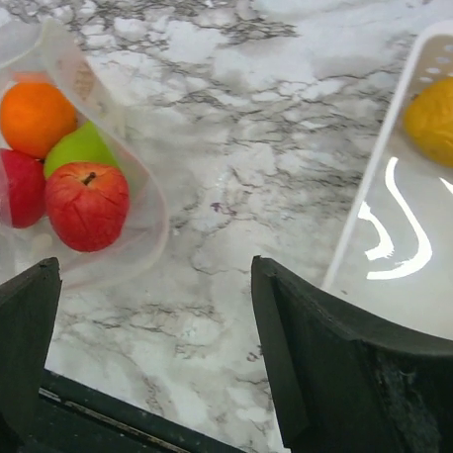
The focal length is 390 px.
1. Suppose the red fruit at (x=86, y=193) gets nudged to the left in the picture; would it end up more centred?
no
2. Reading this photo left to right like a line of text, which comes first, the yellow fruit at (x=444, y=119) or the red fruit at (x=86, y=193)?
the red fruit
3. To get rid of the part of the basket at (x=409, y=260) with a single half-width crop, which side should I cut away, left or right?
right
